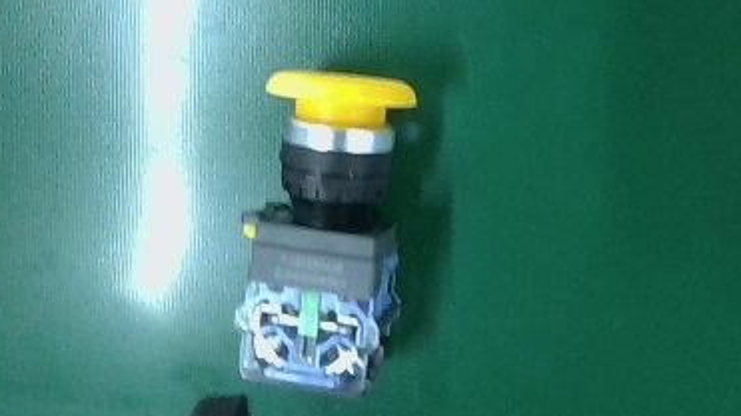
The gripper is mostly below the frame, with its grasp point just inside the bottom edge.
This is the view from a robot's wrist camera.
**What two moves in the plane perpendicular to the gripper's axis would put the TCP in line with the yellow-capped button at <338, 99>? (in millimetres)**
left: 44, then up: 42

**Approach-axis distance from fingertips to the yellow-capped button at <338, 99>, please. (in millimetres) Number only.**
90

